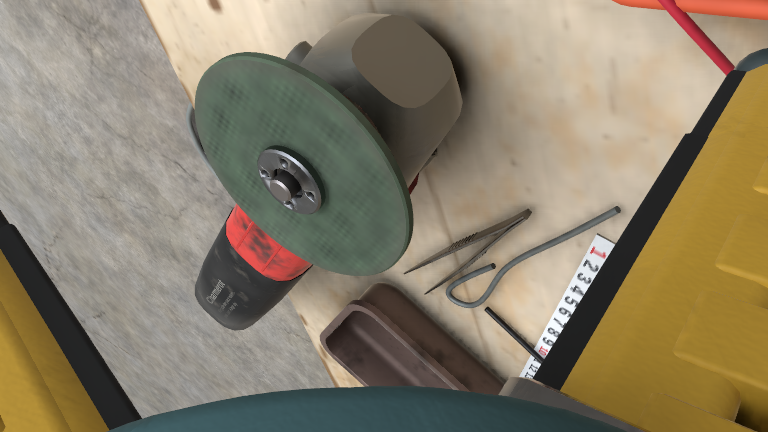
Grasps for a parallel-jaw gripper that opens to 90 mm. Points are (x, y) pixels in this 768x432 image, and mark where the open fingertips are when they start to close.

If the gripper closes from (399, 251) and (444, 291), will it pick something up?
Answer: No

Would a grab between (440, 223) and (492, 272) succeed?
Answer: No

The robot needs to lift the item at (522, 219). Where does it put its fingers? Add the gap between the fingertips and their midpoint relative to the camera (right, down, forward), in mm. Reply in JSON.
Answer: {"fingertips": [[414, 227], [480, 294]], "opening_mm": 51, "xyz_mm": [34, 25, 386]}

